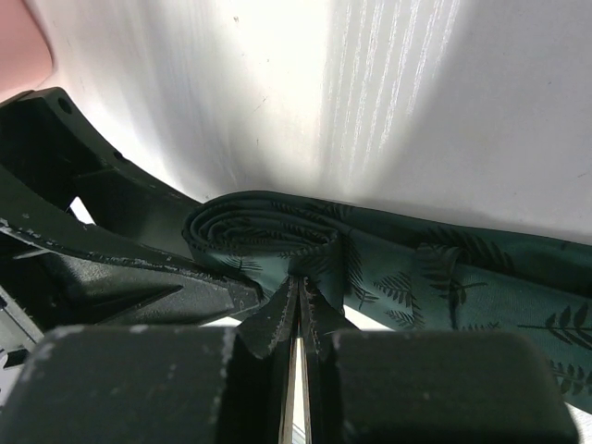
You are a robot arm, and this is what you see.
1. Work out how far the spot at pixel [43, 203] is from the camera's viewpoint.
13.3 cm
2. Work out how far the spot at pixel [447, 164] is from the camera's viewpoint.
12.1 cm
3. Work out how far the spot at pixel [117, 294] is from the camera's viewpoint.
16.0 cm
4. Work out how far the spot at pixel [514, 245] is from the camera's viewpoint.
11.5 cm
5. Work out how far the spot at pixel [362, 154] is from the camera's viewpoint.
14.1 cm
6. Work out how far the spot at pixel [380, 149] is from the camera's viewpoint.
13.5 cm
